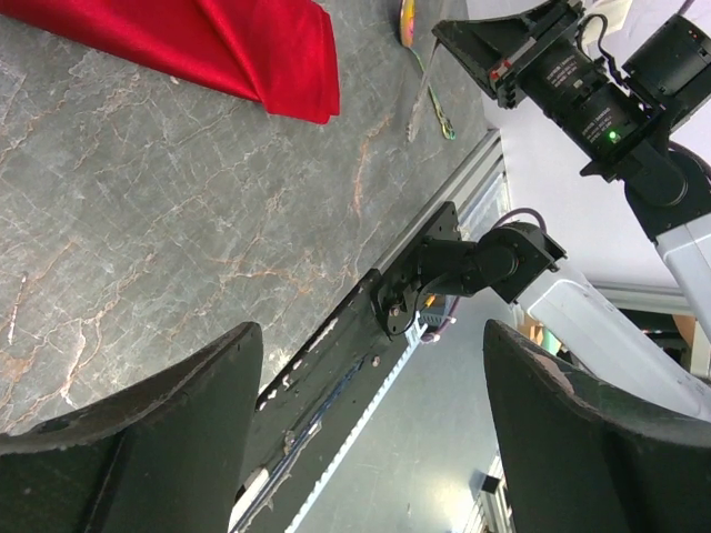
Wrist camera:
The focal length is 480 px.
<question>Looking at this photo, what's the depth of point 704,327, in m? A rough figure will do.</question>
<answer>0.39 metres</answer>
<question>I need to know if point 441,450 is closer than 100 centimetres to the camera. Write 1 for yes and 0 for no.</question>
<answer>1</answer>
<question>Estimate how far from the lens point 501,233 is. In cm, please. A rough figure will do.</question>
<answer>47 centimetres</answer>
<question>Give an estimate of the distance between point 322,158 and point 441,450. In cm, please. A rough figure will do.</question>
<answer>45 centimetres</answer>
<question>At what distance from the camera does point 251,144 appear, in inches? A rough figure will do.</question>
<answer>14 inches</answer>
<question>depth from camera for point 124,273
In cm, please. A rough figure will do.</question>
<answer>28 centimetres</answer>
